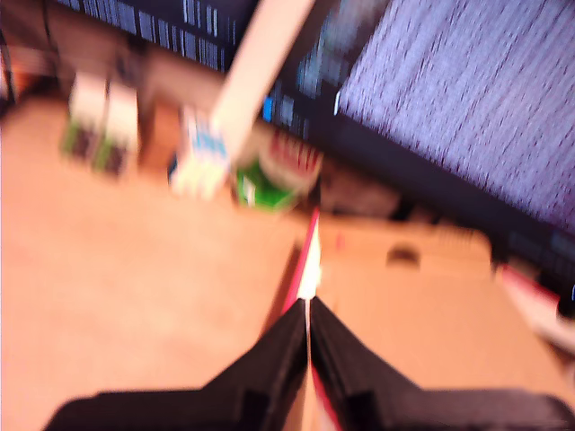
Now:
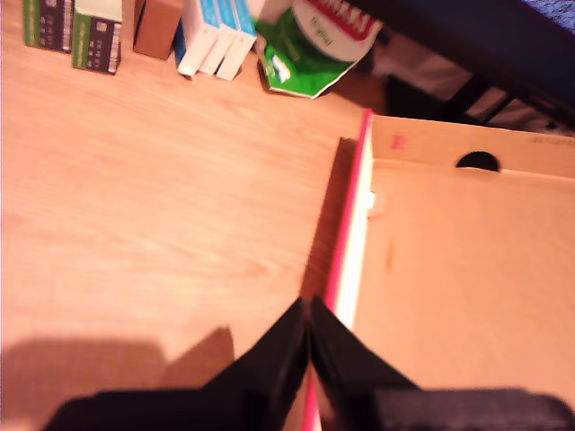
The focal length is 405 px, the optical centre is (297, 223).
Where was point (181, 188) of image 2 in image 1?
[167, 259]
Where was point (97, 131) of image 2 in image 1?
[105, 217]
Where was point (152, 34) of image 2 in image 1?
[152, 162]
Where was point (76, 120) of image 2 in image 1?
[90, 209]
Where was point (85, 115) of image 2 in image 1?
[97, 207]
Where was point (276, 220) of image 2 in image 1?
[243, 288]
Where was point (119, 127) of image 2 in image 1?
[122, 216]
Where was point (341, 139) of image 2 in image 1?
[295, 244]
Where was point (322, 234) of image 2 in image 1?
[282, 303]
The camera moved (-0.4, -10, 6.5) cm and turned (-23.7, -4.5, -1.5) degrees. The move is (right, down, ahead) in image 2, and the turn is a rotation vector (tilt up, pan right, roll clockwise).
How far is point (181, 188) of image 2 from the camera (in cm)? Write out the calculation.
Match in image 1: (167, 259)
Lens distortion: small
With the camera's turn undone = (167, 259) rotated by (23.7, 4.5, 1.5) degrees = (197, 84)
Shift in y = 84 - 188 = -104 px
Pixels from centre = 84 - 223 = -139 px
Depth = (focal length * move down - pixels from centre * move ahead) / shift = (405 * (-10) - (-139) * 6.5) / (-104) = (-4050 - (-903.5)) / (-104) = -3146.5 / (-104) = 30.3 cm
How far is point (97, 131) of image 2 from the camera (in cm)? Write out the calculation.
Match in image 1: (105, 217)
Lens distortion: small
With the camera's turn undone = (105, 217) rotated by (23.7, 4.5, 1.5) degrees = (129, 36)
Shift in y = 36 - 131 = -95 px
Pixels from centre = 36 - 223 = -187 px
Depth = (focal length * move down - pixels from centre * move ahead) / shift = (405 * (-10) - (-187) * 6.5) / (-95) = (-4050 - (-1215.5)) / (-95) = -2834.5 / (-95) = 29.8 cm
